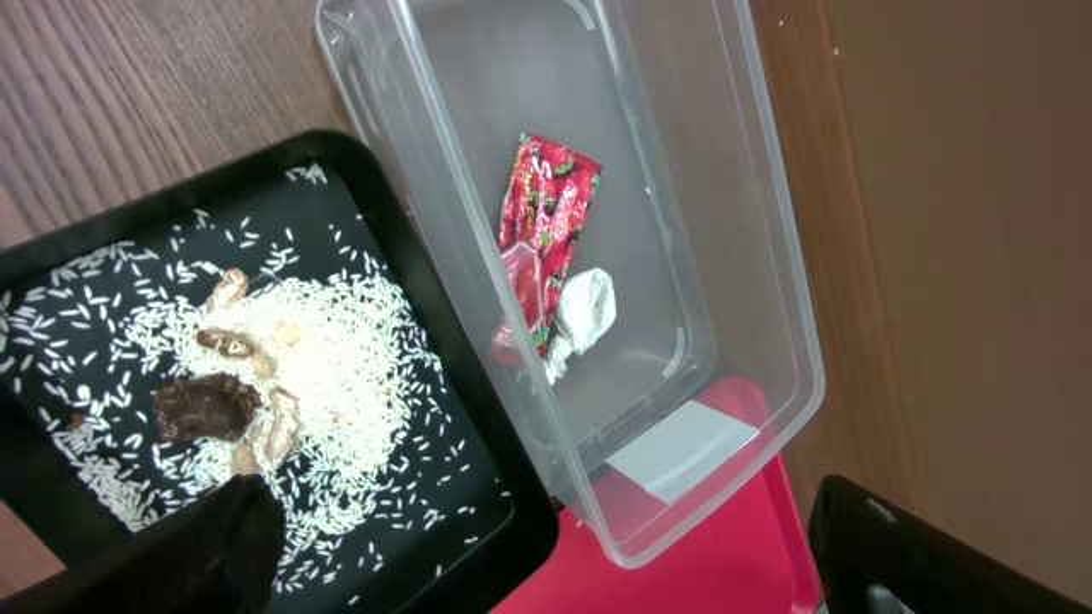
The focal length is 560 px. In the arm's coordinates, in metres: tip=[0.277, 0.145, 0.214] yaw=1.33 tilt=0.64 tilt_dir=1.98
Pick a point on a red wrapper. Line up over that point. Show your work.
Red wrapper: pixel (555, 173)
Where the gripper would land: (326, 338)
Error right in the picture ≈ 0.129 m
Error up in the picture ≈ 0.095 m
Picture right, in the arm's axes = (cos(yaw), sin(yaw)) = (cos(1.33), sin(1.33)) = (0.238, 0.971)
Picture up, in the arm's axes = (-sin(yaw), cos(yaw)) = (-0.971, 0.238)
Move = error right * picture right + error up * picture up = 0.129 * (0.238, 0.971) + 0.095 * (-0.971, 0.238) = (-0.062, 0.148) m
Target = tip + move = (0.277, 0.145) + (-0.062, 0.148) = (0.215, 0.293) m
Distance to move = sqrt((-0.062)^2 + 0.148^2) = 0.160 m
Lined up already (within 0.02 m)? 0.160 >= 0.02, so no
